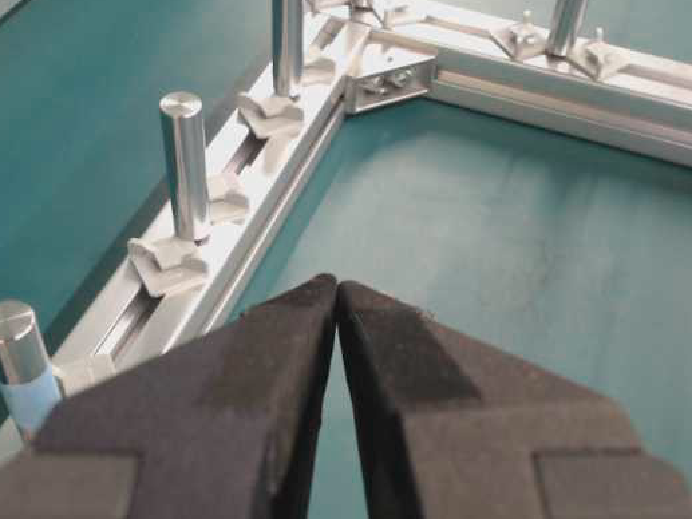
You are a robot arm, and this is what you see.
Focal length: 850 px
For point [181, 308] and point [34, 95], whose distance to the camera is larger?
Point [34, 95].
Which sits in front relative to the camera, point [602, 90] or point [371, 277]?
Point [371, 277].
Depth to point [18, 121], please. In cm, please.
34.5 cm.
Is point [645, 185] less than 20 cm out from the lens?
No.
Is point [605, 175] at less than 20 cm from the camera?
No.
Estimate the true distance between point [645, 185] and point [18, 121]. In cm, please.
25.6 cm.
